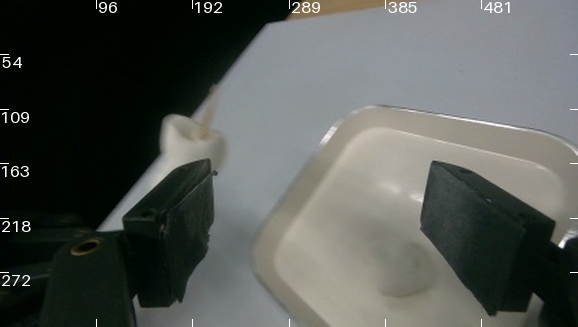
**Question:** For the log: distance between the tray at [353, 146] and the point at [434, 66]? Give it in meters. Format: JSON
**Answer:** {"estimate_m": 0.091}

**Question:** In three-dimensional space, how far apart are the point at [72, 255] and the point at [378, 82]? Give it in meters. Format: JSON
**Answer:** {"estimate_m": 0.253}

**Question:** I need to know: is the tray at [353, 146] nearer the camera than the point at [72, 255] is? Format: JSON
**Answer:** {"estimate": false}

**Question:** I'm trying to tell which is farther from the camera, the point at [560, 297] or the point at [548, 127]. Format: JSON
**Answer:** {"estimate": "point at [548, 127]"}

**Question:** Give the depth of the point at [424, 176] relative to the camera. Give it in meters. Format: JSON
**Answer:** {"estimate_m": 0.187}

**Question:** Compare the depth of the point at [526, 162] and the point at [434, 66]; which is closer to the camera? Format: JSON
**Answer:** {"estimate": "point at [526, 162]"}

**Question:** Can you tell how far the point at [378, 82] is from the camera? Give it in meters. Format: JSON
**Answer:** {"estimate_m": 0.261}

